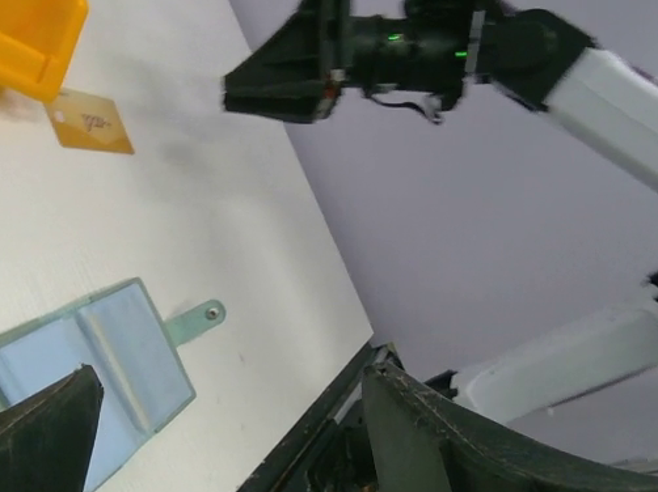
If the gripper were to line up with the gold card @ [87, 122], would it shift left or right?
left

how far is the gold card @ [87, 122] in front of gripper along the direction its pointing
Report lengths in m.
0.298m

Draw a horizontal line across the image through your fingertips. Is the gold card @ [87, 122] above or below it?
above

